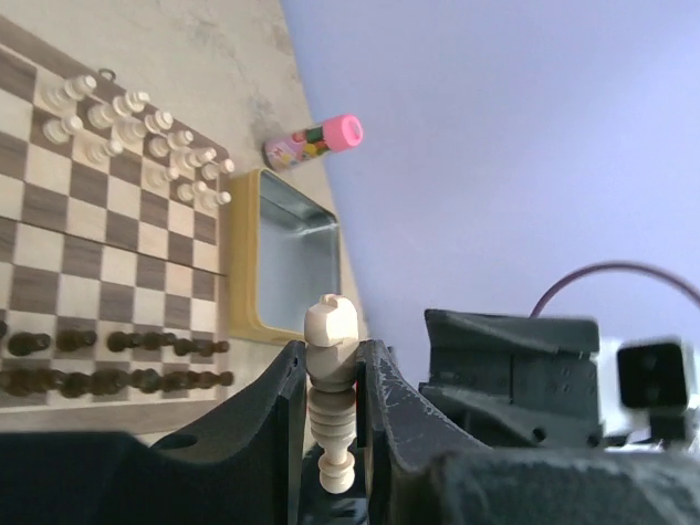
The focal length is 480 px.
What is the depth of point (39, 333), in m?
0.309
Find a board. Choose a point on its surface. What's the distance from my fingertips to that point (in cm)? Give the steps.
Where the fingertips would meet: pixel (340, 350), depth ≈ 14.8 cm
Board: pixel (46, 243), depth ≈ 32.5 cm
Ahead = object depth - fingertip depth = 32.5 - 14.8 = 17.7 cm
Right of the fingertips ≈ -21.2 cm
Down from the fingertips ≈ -4.3 cm
Distance = sqrt(ahead^2 + right^2 + down^2) = sqrt(17.7^2 + (-21.2)^2 + (-4.3)^2) = 28.0 cm
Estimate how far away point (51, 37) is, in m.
0.380
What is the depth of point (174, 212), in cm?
43.7
